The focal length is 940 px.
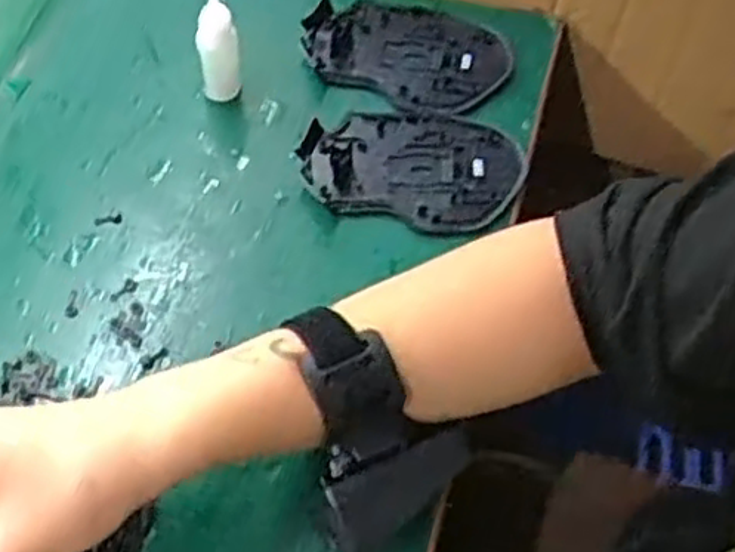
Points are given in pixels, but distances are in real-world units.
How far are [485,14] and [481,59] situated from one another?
34 millimetres

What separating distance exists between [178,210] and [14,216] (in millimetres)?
88

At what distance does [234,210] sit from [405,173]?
0.10 meters

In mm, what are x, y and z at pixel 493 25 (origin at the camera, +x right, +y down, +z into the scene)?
(72, -146, 565)

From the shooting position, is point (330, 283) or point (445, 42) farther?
point (445, 42)

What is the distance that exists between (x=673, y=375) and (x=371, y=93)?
0.779ft

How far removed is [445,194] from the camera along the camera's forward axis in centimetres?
50.8

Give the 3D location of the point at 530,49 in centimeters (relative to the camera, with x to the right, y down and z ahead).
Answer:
(9.4, -13.3, 56.9)

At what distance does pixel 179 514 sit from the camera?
413 mm

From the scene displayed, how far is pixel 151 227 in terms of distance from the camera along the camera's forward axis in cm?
48.8

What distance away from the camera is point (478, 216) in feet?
1.65

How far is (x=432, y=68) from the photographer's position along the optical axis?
550mm

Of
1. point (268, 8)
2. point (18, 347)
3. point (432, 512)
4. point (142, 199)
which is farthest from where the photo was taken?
point (268, 8)

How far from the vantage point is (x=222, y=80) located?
20.31 inches

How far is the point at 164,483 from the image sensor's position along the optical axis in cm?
35.1

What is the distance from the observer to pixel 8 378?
440 mm

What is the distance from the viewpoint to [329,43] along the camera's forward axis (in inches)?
21.92

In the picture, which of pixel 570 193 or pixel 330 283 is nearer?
pixel 330 283

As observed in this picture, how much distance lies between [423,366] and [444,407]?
0.071 ft

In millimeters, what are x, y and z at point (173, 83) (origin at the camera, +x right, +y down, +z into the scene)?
(-113, -112, 541)

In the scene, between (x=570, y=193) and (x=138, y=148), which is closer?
(x=138, y=148)

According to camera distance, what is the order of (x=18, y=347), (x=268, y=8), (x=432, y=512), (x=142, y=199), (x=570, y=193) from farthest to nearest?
(x=570, y=193) → (x=268, y=8) → (x=142, y=199) → (x=18, y=347) → (x=432, y=512)

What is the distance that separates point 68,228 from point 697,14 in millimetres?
373
